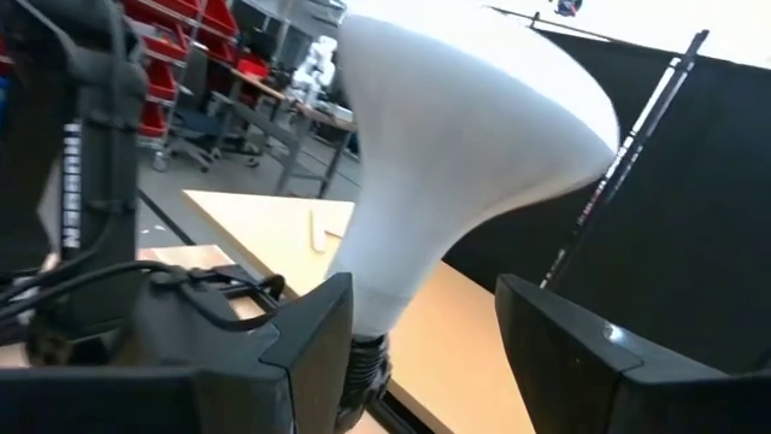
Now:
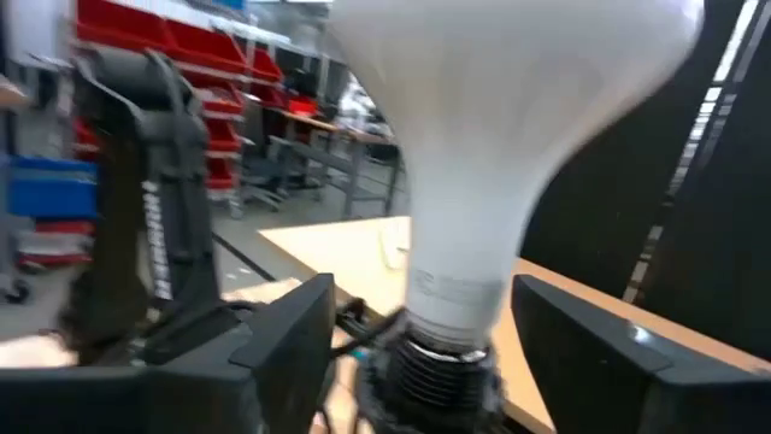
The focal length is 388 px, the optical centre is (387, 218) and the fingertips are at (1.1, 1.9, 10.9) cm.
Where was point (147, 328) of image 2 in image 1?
[43, 275]
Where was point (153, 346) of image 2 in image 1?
[50, 296]
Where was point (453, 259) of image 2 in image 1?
[379, 268]
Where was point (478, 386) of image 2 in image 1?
[373, 369]
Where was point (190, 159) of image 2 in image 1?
[125, 109]
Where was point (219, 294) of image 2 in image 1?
[135, 253]
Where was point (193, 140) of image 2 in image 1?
[131, 90]
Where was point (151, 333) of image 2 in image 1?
[48, 282]
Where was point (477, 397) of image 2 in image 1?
[370, 377]
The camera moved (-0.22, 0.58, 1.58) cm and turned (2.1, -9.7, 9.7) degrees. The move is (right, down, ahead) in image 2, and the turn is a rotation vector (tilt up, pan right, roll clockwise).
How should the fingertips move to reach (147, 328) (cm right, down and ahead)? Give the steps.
Same point in image 1: (43, 275)
Lens distortion: small, but there's too little parallax to triangulate reliably
Depth by eye ≈ 27.2 cm
Right of the camera ≈ -17.1 cm
Down from the camera ≈ 7.8 cm
Offset = (right, down, depth) − fingertips = (-17.1, 7.8, 27.2) − (1.1, 1.9, 10.9) = (-18.2, 5.9, 16.3) cm
If I closed now, would that point be between the fingertips? no
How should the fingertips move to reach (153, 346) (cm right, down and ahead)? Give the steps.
Same point in image 1: (50, 296)
Lens distortion: small, but there's too little parallax to triangulate reliably
Depth by eye ≈ 26.8 cm
Right of the camera ≈ -16.4 cm
Down from the camera ≈ 9.0 cm
Offset = (right, down, depth) − fingertips = (-16.4, 9.0, 26.8) − (1.1, 1.9, 10.9) = (-17.5, 7.1, 15.9) cm
If I closed now, would that point be between the fingertips? no
